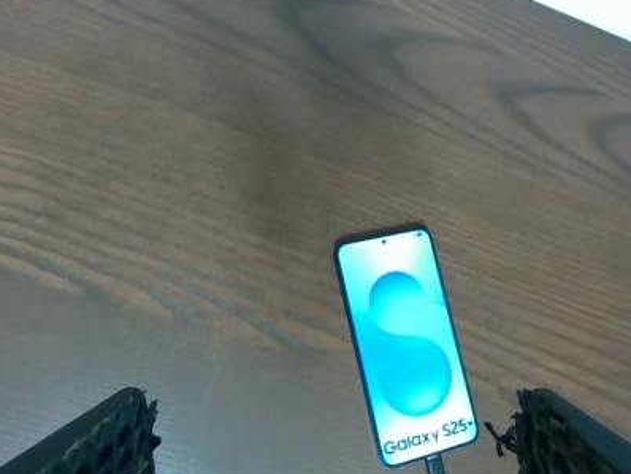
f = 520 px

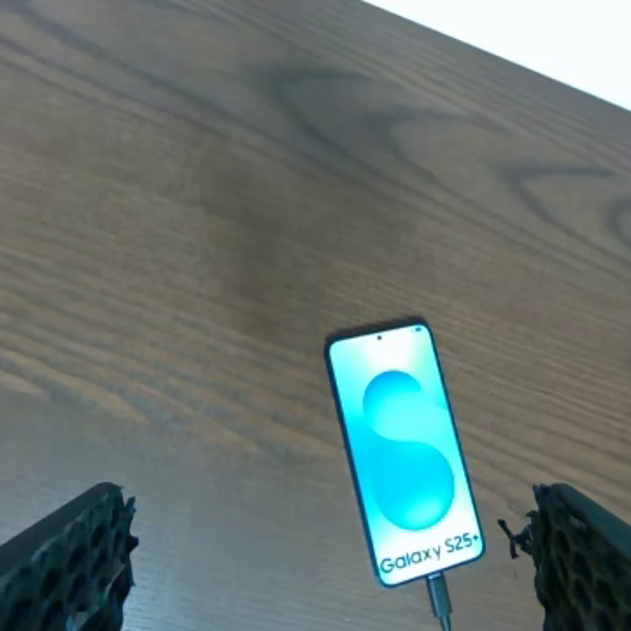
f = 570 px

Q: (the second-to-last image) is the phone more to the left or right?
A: right
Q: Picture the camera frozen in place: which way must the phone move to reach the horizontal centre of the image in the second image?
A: left
